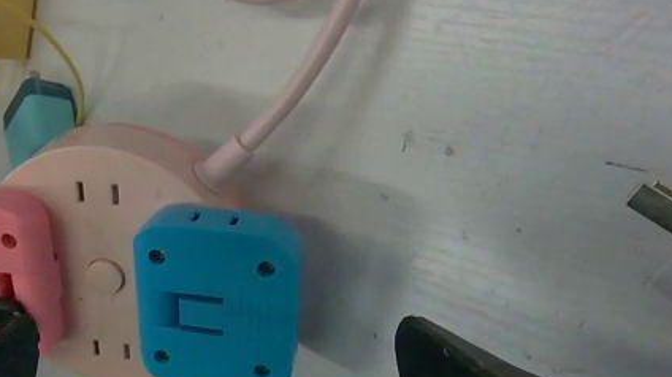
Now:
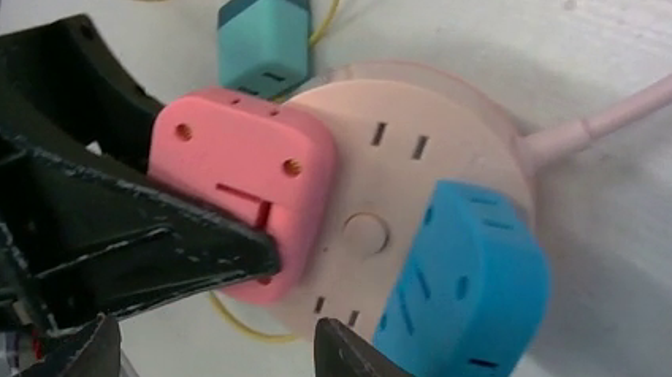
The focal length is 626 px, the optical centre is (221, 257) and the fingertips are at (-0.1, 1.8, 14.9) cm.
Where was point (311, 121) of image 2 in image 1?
[22, 195]
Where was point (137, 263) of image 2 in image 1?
out of view
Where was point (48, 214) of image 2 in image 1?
out of view
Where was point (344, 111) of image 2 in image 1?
[44, 181]
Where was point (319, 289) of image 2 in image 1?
[90, 334]
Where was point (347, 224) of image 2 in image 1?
[87, 272]
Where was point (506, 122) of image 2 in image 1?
[186, 153]
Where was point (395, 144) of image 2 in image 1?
[95, 197]
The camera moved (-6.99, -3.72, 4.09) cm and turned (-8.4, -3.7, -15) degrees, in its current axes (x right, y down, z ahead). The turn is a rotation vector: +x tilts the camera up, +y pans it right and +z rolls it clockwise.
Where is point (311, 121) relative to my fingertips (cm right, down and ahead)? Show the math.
In image 1: (22, 195)
Lens distortion: small
Corrected for the turn = (22, 195) rotated by (8.4, 3.7, 15) degrees = (95, 58)
Disparity in x = 95 - 311 = -216 px
Pixels from centre = 95 - 221 = -126 px
Depth = (focal length · move right - pixels from centre · move ahead) / disparity = (626 · (-6.99) - (-126) · 4.09) / (-216) = (-4375.74 - (-515.34)) / (-216) = -3860.4 / (-216) = 17.9 cm
Right of the camera = (x - centre x) · depth / focal length = (311 - 221) · 17.9 / 626 = 2.6 cm
Down from the camera = (y - centre y) · depth / focal length = (121 - 257) · 17.9 / 626 = -3.9 cm
From the fingertips = (right, down, depth) - fingertips = (2.6, -3.9, 17.9) - (-0.1, 1.8, 14.9) = (2.7, -5.7, 3.0) cm
Between the fingers? no
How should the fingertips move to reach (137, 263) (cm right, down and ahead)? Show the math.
In image 1: out of view, so can't triangulate
Depth ≈ 20.8 cm
Right of the camera = (x - centre x) · depth / focal length = (137 - 221) · 20.8 / 626 = -2.8 cm
Down from the camera = (y - centre y) · depth / focal length = (263 - 257) · 20.8 / 626 = 0.2 cm
From the fingertips = (right, down, depth) - fingertips = (-2.8, 0.2, 20.8) - (-0.1, 1.8, 14.9) = (-2.7, -1.6, 5.9) cm
Between the fingers? no
